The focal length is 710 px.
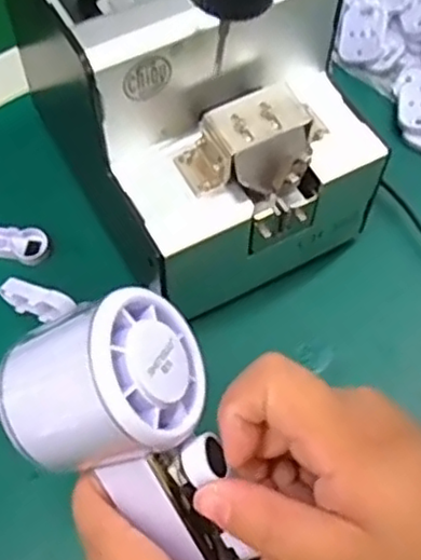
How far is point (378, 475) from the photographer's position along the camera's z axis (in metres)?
0.230

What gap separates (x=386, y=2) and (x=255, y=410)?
331 mm

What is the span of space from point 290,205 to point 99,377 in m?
0.146

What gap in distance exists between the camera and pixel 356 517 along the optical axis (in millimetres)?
230

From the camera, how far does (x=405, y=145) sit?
0.441 m

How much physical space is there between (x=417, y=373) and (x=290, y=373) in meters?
0.165

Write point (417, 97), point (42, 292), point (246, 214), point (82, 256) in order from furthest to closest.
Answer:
point (417, 97) → point (82, 256) → point (42, 292) → point (246, 214)

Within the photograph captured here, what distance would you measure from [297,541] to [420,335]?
0.187 meters

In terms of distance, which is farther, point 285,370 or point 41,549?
point 41,549

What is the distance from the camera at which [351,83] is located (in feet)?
1.546

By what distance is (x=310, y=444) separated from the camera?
0.759 feet

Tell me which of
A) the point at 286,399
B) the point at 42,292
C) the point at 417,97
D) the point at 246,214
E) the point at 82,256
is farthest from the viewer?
the point at 417,97

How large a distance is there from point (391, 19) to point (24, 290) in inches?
11.76

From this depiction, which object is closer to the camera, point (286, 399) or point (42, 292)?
point (286, 399)

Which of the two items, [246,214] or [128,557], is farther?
[246,214]

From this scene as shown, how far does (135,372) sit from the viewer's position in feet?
0.777

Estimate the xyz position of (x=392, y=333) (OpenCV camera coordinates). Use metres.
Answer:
(0.100, 0.030, 0.393)

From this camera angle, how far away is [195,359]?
0.888ft

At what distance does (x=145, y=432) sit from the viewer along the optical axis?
0.775 ft

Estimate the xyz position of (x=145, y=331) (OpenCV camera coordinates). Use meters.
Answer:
(-0.023, 0.018, 0.249)

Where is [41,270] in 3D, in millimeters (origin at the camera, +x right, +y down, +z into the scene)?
(-95, -5, 395)

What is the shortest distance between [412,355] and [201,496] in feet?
0.593

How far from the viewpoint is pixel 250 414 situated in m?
0.241
